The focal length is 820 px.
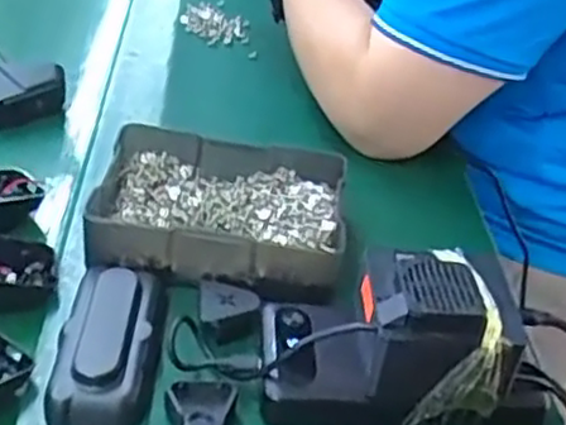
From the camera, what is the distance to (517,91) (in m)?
0.65

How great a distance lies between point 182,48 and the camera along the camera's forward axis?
2.604ft

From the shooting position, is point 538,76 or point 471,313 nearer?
point 471,313

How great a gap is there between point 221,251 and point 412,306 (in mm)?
139

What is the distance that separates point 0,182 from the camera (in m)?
0.57

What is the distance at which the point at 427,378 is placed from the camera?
16.63 inches

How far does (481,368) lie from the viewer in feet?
1.37

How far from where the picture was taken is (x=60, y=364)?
0.43 meters

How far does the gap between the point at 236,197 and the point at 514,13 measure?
0.769 feet

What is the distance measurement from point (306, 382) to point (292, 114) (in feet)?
1.09

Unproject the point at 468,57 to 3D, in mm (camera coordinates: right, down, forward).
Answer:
(134, -112, 589)

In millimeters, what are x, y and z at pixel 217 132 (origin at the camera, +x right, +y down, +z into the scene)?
(-56, -69, 705)

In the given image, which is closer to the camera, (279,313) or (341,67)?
(279,313)

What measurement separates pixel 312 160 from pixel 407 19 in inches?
4.88

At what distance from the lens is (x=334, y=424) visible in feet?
1.45

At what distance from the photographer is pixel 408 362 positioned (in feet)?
1.36

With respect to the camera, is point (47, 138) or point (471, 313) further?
point (47, 138)

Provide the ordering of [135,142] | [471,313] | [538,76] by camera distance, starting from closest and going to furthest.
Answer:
[471,313], [135,142], [538,76]

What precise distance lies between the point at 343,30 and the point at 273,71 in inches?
5.42

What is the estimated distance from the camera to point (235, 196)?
57.7cm

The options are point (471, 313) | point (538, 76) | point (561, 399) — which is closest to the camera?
point (471, 313)

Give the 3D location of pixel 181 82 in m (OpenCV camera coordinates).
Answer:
(-0.092, -0.117, 0.737)

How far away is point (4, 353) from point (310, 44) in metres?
0.34
